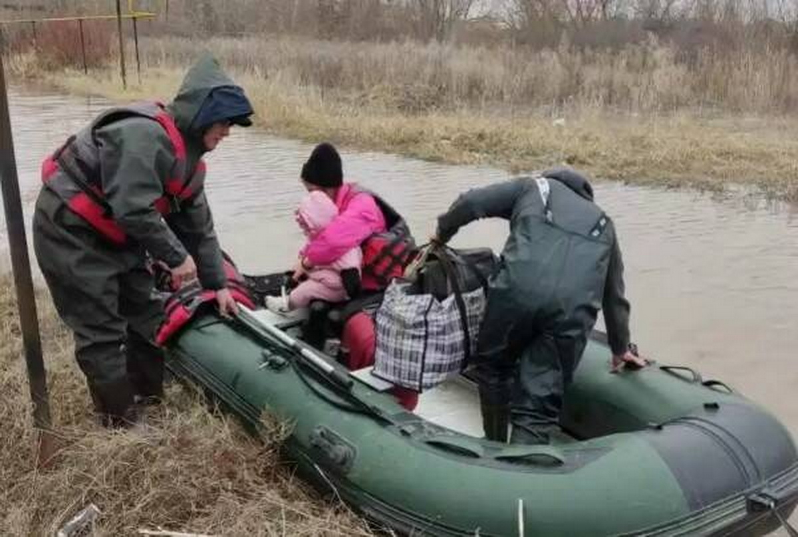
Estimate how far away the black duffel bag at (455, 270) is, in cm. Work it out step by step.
Edge pixels: (417, 271), (493, 274)
Real size ≈ 27.0 cm
Size in pixels = √((493 - 417)² + (274 - 271)²) = 76 px
Focal length ≈ 980 px
Distance = focal length · real size / size in pixels = 980 · 27.0 / 76 = 348.2 cm
